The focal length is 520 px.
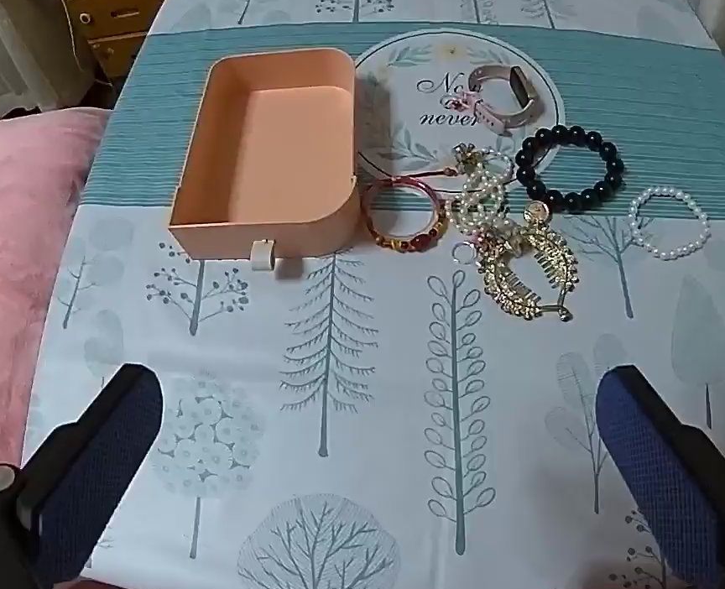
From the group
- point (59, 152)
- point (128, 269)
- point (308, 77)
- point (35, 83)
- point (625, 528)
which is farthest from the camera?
point (35, 83)

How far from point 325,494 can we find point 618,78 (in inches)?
17.54

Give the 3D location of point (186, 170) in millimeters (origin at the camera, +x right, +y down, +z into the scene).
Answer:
(-132, -90, 363)

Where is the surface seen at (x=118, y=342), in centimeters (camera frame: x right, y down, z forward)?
(-18.4, 4.1, 36.1)

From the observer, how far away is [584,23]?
18.11 inches

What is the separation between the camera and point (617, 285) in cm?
34.8

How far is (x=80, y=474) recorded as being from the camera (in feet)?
0.255

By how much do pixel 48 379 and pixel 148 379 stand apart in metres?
0.326

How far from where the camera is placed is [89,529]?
7.8 cm

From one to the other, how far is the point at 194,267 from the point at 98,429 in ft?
1.013

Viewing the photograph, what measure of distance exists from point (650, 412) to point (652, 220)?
13.33 inches

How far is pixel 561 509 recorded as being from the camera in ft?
0.964

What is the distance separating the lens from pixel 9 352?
52.3 centimetres

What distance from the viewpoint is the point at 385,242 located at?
0.369 metres

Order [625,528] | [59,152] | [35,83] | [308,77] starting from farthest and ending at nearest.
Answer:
[35,83], [59,152], [308,77], [625,528]

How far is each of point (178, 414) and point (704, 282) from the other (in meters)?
0.403

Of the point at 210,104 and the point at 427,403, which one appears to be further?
the point at 210,104

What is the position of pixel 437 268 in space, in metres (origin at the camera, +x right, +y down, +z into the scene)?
(0.053, -0.018, 0.365)

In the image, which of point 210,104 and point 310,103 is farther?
point 310,103

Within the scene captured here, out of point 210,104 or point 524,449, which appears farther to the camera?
point 210,104

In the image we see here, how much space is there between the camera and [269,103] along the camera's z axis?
43.6 cm

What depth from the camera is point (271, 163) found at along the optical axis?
1.347 ft

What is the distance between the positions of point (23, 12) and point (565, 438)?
1.442 m
